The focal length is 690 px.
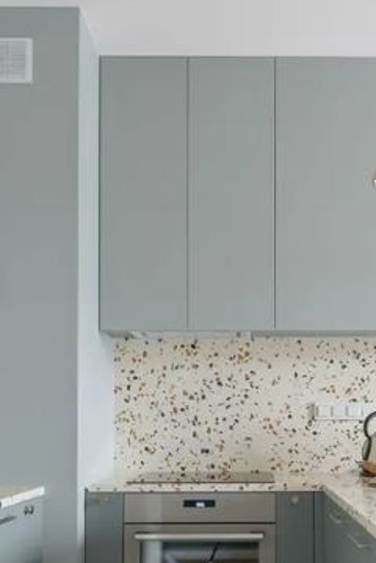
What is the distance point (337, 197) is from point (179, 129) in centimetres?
70

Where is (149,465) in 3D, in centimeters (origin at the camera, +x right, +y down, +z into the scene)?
(-18, 85, 316)

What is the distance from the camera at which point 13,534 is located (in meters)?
2.17

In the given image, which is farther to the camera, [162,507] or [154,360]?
[154,360]

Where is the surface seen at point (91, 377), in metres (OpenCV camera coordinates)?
(-0.38, 0.39, 2.81)

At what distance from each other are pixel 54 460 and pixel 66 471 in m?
0.06

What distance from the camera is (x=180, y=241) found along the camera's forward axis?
2.95m

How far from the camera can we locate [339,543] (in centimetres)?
198

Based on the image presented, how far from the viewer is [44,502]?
2.50 meters

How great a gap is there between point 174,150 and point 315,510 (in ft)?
5.14

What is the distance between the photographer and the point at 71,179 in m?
2.73

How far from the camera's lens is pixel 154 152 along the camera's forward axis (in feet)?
9.92

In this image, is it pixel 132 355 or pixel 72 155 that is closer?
pixel 72 155

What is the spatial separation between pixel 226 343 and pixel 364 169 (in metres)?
0.98

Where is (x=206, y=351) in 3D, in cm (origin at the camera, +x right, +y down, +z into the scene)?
(9, 33, 325)

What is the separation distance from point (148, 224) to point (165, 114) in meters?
0.46

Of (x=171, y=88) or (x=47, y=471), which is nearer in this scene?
(x=47, y=471)

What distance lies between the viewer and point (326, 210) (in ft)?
9.59

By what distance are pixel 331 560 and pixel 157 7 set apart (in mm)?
2071

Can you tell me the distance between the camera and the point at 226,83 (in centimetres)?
305

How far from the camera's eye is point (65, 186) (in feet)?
8.95
